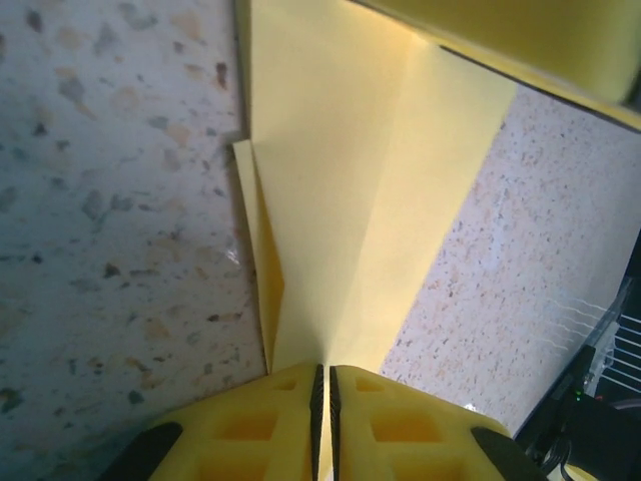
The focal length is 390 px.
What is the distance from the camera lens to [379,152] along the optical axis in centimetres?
8.7

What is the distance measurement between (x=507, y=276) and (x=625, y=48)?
15.7 cm

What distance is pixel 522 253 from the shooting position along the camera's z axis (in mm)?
181

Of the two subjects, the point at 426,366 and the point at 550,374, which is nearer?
the point at 426,366

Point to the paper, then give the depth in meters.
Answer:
(341, 200), 0.083 meters

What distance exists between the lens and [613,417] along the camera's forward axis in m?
0.332

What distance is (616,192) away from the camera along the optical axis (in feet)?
0.982

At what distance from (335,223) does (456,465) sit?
0.049 metres

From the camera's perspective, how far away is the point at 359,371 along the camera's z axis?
0.083m

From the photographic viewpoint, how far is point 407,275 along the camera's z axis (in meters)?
0.112

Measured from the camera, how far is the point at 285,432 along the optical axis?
61 millimetres

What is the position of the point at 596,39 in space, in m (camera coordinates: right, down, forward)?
(0.024, -0.017, 0.034)

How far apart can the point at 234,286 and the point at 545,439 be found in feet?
1.237

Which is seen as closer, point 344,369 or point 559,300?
point 344,369

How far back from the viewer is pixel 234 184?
65 millimetres

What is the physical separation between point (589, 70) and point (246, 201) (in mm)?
50

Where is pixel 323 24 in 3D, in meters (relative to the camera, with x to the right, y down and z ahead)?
(0.000, -0.037, 0.066)
